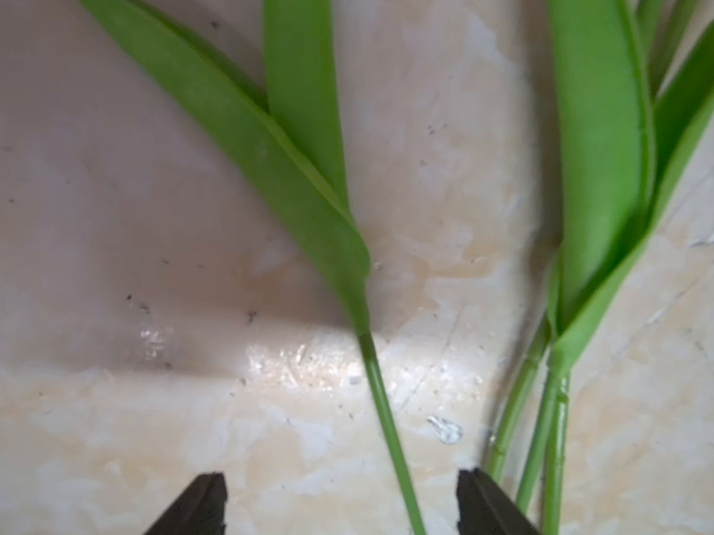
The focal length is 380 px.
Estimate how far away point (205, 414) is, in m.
0.127
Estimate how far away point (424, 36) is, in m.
0.104
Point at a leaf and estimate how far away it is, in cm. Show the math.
Pixel: (298, 21)
Edge pixels: (266, 80), (335, 75)
Apparent size = sqrt((335 - 266)^2 + (80 - 75)^2) = 69 px
True size: about 1.7 cm
Depth = focal length * true size / apparent size = 380 * 1.7 / 69 = 9.4 cm
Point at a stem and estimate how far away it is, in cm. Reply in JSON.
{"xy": [369, 352], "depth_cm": 12.7}
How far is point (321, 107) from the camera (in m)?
0.095
